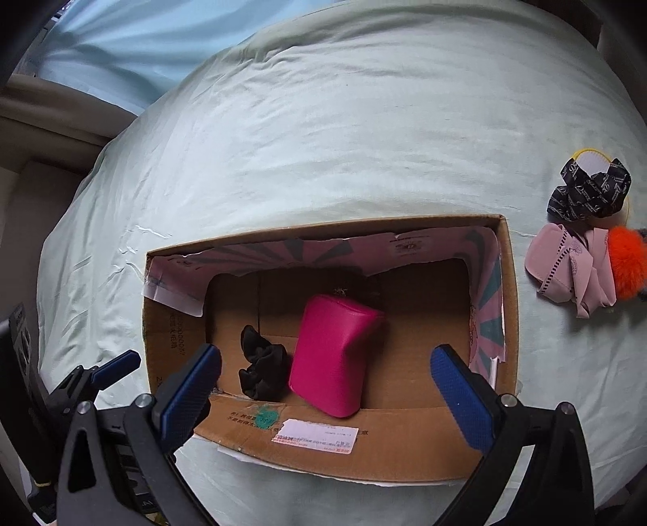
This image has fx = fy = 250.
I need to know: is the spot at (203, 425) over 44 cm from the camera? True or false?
false

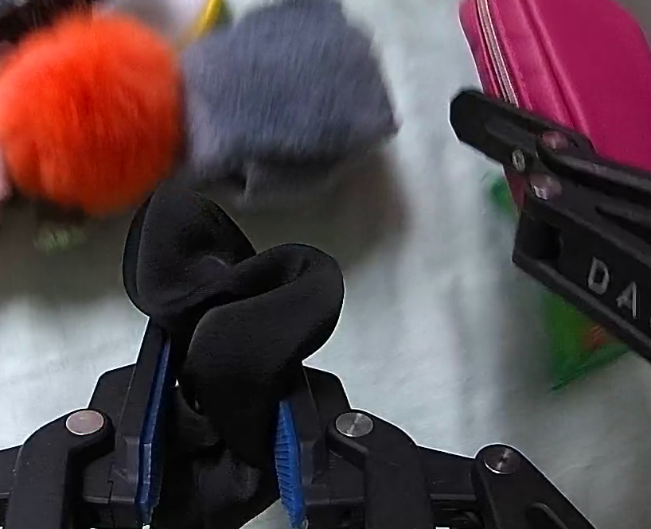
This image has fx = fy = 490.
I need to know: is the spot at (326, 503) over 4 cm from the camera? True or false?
true

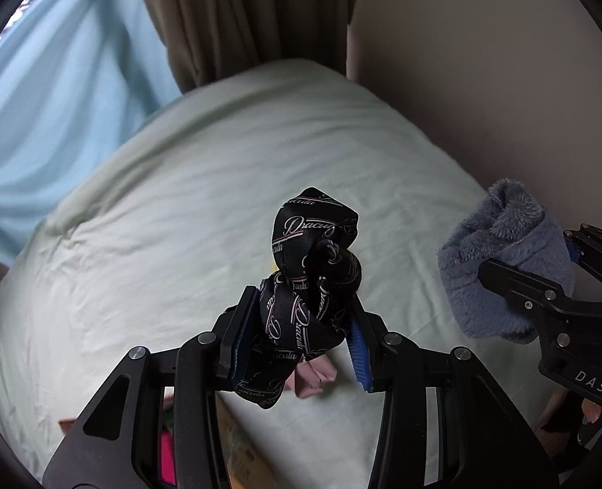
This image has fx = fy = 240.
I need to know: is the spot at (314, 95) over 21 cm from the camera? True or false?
true

